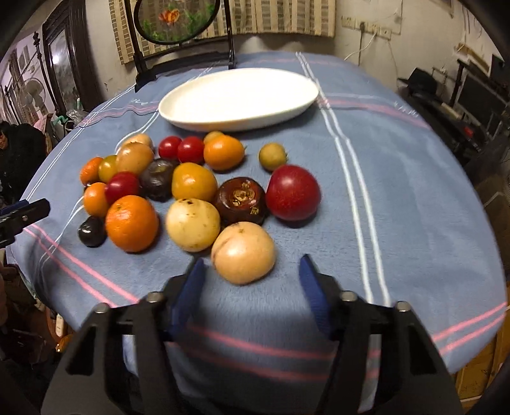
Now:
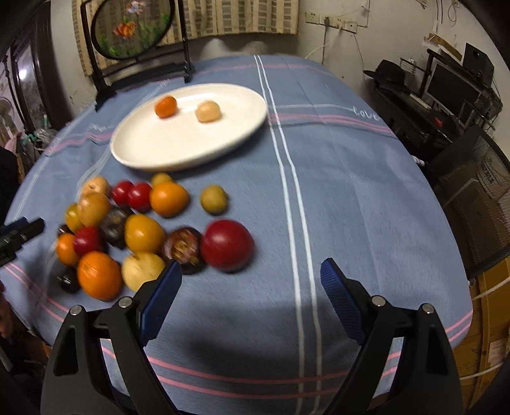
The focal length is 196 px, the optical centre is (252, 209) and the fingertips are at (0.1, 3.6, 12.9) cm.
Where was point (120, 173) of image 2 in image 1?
[166, 134]
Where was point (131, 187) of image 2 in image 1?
[180, 142]
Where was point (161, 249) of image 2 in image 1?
[215, 198]
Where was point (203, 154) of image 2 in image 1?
[259, 118]
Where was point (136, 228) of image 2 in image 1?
[187, 173]
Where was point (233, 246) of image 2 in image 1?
[303, 194]
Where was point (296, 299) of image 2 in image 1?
[361, 259]
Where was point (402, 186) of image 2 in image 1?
[443, 172]
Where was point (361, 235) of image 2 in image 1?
[413, 206]
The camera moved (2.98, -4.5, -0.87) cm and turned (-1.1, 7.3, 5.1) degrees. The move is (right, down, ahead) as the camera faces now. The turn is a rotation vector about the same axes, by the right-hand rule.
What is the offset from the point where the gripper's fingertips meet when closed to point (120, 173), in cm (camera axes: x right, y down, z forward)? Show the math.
Same point in image 1: (166, 134)
Lens distortion: large, but it mostly cancels out here
Corrected for the turn = (166, 134) rotated by (1.1, -7.3, -5.1) degrees = (126, 134)
Disparity in y = 134 - 173 = -39 px
Pixels from centre = 134 - 209 = -75 px
Depth = (focal length × move down - pixels from centre × move ahead) / disparity = (196 × (-4.5) - (-75) × (-0.87)) / (-39) = (-882 - 65.25) / (-39) = -947.25 / (-39) = 24.3 cm
Right of the camera ≈ -19.8 cm
Down from the camera ≈ -5.3 cm
Offset = (right, down, depth) - fingertips = (-19.8, -5.3, 24.3) - (0.1, 3.6, 12.9) = (-19.9, -8.9, 11.4) cm
Between the fingers? no
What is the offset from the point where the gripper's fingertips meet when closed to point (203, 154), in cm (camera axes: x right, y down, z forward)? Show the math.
Same point in image 1: (259, 118)
Lens distortion: too large to triangulate
Estimated depth ≈ 20.2 cm
Right of the camera ≈ -5.3 cm
Down from the camera ≈ -5.8 cm
Offset = (right, down, depth) - fingertips = (-5.3, -5.8, 20.2) - (0.1, 3.6, 12.9) = (-5.4, -9.4, 7.3) cm
Between the fingers? no
